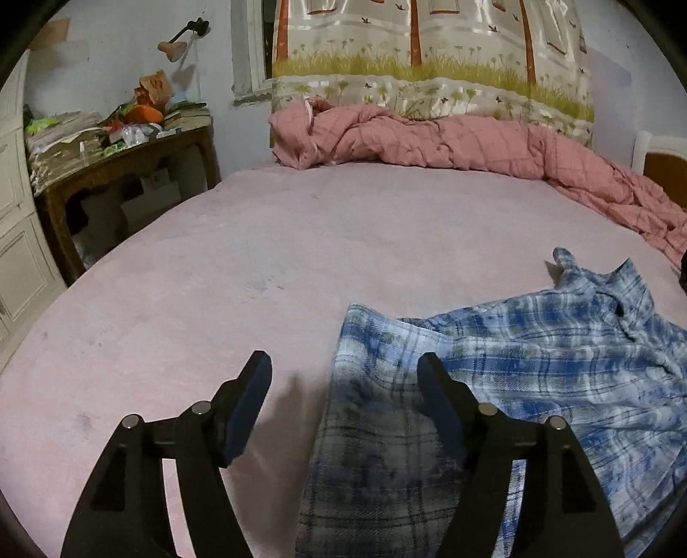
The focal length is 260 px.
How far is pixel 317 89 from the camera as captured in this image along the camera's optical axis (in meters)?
0.837

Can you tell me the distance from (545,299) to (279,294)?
0.883 feet

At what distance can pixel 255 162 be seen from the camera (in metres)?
1.203

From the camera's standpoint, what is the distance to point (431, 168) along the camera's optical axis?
69.5 cm

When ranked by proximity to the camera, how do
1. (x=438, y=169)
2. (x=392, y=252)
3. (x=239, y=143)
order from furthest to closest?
(x=239, y=143) > (x=438, y=169) > (x=392, y=252)

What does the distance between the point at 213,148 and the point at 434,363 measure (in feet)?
4.883

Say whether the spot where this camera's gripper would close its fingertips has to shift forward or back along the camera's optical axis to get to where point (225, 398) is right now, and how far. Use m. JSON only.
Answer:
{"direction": "back", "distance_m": 0.053}

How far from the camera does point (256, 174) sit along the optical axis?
2.362 ft

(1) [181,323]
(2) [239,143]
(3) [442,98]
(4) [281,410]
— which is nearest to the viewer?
(4) [281,410]

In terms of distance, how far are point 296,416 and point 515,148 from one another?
0.961 metres

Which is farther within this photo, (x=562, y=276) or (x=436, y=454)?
(x=562, y=276)

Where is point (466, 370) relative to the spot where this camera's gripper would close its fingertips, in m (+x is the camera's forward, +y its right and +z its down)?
(0.036, 0.088, 0.025)

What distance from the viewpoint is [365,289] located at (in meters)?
0.258

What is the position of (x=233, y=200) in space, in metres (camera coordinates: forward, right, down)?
(0.546, -0.245, -0.196)

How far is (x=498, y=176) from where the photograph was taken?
67.0 centimetres

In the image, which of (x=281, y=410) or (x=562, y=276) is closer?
(x=281, y=410)

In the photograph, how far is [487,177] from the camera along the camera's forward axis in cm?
64.0

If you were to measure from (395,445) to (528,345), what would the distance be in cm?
13.6

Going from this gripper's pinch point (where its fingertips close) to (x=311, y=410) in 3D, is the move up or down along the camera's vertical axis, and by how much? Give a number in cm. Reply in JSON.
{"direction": "down", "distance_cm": 4.3}

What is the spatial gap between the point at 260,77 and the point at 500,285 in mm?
1501

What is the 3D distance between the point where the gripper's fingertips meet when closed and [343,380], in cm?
2.8

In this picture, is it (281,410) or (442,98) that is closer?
(281,410)

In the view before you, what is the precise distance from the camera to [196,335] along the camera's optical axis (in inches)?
8.21

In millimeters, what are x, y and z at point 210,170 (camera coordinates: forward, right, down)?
(1182, -693, -612)

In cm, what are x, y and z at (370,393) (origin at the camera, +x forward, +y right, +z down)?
(15.2, 1.7, 6.5)

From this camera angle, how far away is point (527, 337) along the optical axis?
0.605 ft

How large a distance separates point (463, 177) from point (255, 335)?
2.239 ft
